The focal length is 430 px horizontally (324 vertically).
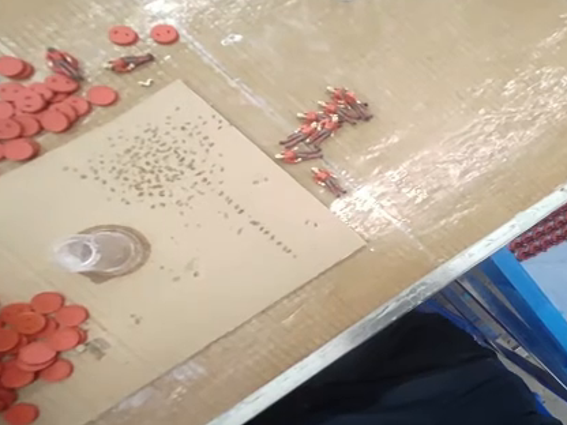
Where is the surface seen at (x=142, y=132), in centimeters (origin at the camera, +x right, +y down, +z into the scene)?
(-8.7, -7.0, 32.5)

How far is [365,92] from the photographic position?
1.018 feet

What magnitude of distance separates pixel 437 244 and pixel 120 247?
0.682 ft

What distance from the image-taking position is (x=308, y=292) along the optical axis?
0.30 meters

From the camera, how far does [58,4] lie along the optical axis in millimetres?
345

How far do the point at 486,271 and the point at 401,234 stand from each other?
168 millimetres

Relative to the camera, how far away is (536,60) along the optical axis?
293 millimetres

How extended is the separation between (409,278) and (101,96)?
0.26 metres

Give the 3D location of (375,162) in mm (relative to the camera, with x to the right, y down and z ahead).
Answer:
(67, -48, 303)

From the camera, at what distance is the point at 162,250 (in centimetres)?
31.4

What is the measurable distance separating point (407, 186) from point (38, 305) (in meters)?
0.26

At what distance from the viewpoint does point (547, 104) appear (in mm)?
288

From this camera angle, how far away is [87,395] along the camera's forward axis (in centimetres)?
31.0

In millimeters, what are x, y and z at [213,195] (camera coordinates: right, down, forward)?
(-42, -15, 313)

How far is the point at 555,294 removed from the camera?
466 mm

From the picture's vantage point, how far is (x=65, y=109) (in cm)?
33.2

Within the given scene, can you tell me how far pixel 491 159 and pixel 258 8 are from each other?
220 millimetres
